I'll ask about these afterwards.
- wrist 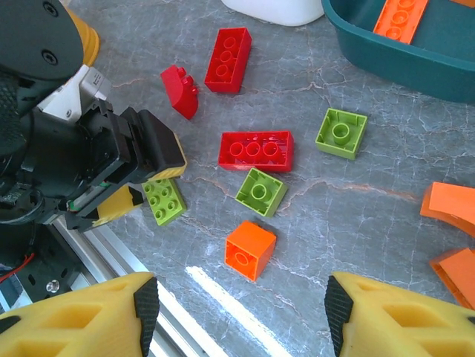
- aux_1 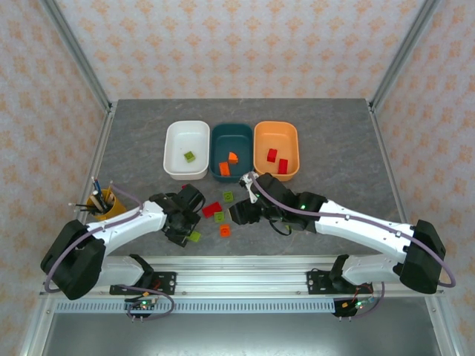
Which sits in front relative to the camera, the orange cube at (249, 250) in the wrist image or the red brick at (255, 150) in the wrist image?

orange cube

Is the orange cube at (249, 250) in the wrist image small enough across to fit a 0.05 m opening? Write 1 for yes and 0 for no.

1

